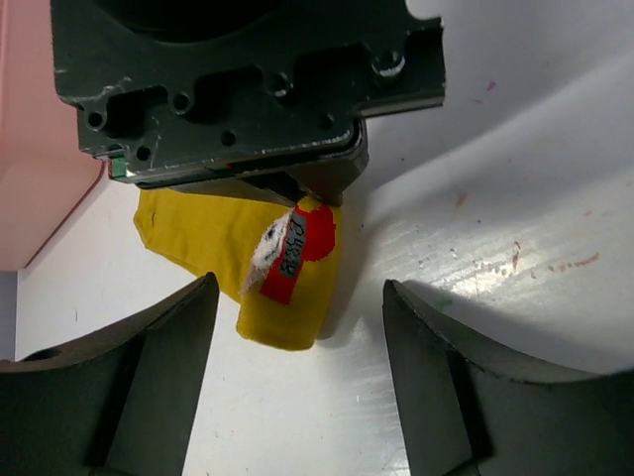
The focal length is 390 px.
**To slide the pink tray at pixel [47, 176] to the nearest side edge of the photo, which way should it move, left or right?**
Left

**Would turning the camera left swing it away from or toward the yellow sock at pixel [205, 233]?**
Toward

